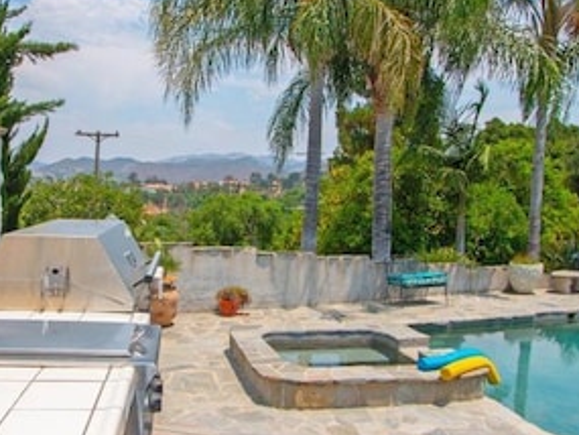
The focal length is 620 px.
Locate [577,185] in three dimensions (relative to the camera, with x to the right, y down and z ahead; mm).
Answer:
(8551, -940, 19768)

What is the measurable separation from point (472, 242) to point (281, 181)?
4.33 metres

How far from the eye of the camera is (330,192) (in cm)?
1417

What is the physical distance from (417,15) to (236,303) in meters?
5.47

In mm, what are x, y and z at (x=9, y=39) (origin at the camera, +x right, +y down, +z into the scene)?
(-3594, -2272, 7553)

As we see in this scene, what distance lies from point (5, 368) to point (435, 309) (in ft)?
30.7

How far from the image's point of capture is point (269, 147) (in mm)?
11454

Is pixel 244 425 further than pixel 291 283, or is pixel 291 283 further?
pixel 291 283

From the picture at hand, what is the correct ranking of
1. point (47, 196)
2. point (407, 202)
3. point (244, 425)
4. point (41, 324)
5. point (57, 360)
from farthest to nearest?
point (407, 202)
point (47, 196)
point (244, 425)
point (41, 324)
point (57, 360)

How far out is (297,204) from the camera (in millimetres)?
16571

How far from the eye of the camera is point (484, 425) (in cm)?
535

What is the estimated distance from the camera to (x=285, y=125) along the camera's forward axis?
11.1 metres

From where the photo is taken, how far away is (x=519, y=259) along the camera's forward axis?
42.3ft

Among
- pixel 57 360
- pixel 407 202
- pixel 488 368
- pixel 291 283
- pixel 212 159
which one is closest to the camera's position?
pixel 57 360

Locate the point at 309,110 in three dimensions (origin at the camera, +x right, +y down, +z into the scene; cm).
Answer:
(30, -180, 1060)

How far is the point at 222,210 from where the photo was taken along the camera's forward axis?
1481cm

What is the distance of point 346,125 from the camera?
16.9 metres

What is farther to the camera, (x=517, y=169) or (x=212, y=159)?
(x=212, y=159)

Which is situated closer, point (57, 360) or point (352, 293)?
point (57, 360)

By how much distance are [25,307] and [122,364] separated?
111 cm

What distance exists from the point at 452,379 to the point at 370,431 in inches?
46.0

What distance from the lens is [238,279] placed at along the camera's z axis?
32.5ft

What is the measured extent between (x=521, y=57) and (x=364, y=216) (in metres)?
4.14
